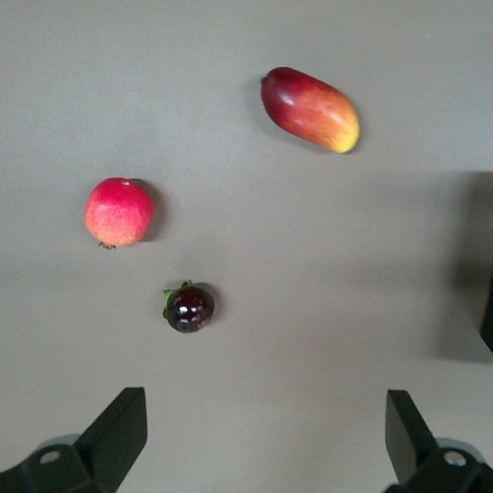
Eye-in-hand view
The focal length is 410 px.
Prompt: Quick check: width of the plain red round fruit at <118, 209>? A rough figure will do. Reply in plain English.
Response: Around 75mm, I'd say.

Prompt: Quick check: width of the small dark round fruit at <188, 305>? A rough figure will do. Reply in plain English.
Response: Around 63mm, I'd say.

